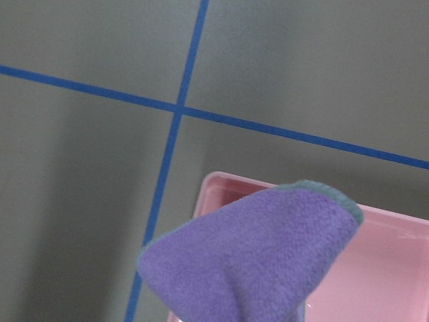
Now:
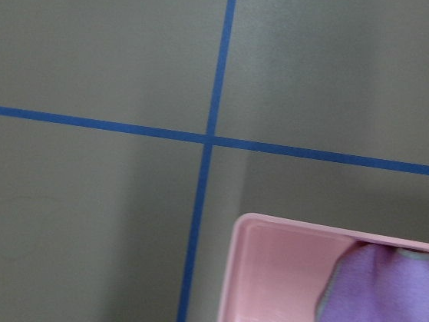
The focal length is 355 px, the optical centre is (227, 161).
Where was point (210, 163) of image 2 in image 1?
[178, 130]
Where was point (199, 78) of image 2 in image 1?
[173, 50]
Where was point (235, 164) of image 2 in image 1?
[201, 133]
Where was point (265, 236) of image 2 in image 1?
[223, 198]
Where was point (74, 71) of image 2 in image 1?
[50, 29]
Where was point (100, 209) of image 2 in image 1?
[70, 164]
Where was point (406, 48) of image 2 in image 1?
[355, 47]
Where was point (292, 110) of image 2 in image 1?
[255, 89]
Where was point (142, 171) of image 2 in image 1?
[113, 132]
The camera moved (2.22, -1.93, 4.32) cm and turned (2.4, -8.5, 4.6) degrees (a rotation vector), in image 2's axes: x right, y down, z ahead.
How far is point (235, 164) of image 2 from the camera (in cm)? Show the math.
Same point in image 1: (201, 133)
Lens distortion: small
Corrected for the turn = (201, 133) rotated by (-2.4, 8.5, -4.6) degrees = (252, 148)
Parallax in x = 252 - 235 = 17 px
Pixels from centre = 252 - 227 = 25 px
Depth = (focal length * move right - pixels from centre * move ahead) / parallax = (355 * 2.22 - 25 * 4.32) / 17 = (788.1 - 108) / 17 = 680.1 / 17 = 40.0 cm
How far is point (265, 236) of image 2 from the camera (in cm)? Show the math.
Same point in image 1: (223, 198)
Lens distortion: small
Corrected for the turn = (223, 198) rotated by (-2.4, 8.5, -4.6) degrees = (280, 212)
Parallax in y = 212 - 236 = -24 px
Pixels from centre = 212 - 161 = 51 px
Depth = (focal length * move down - pixels from centre * move ahead) / parallax = (355 * (-1.93) - 51 * 4.32) / (-24) = (-685.15 - 220.32) / (-24) = -905.47 / (-24) = 37.7 cm
